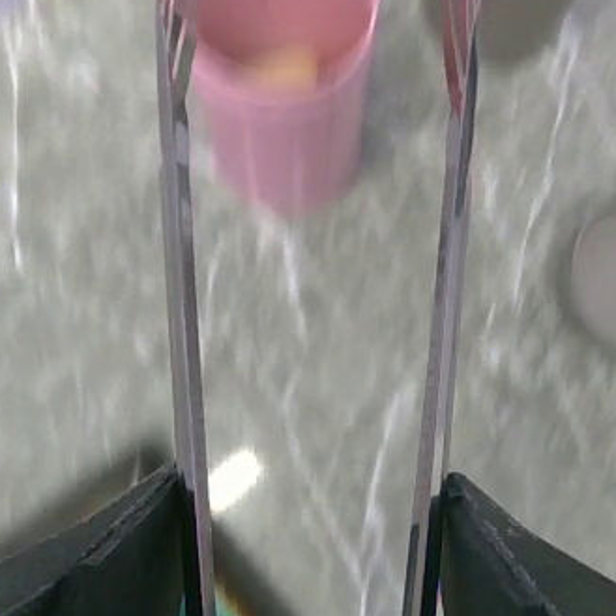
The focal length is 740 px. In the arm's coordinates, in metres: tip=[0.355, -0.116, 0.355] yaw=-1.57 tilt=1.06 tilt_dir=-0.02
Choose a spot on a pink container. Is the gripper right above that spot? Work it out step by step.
Pink container: at (285, 148)
Spot straight below the gripper: (313, 518)
Gap right in the image: about -0.021 m
Gap up in the image: about 0.205 m
Image right, in the arm's axes = (cos(yaw), sin(yaw)) = (cos(-1.57), sin(-1.57)) = (0.001, -1.000)
Image up, in the arm's axes = (-sin(yaw), cos(yaw)) = (1.000, 0.001)
Move = gap right * image right + gap up * image up = -0.021 * (0.001, -1.000) + 0.205 * (1.000, 0.001) = (0.205, 0.021) m
Goal = tip + move = (0.355, -0.116) + (0.205, 0.021) = (0.560, -0.095) m
Length of the move = sqrt(0.205^2 + 0.021^2) = 0.206 m
Lined up (within 0.02 m)? 0.206 >= 0.02, so no
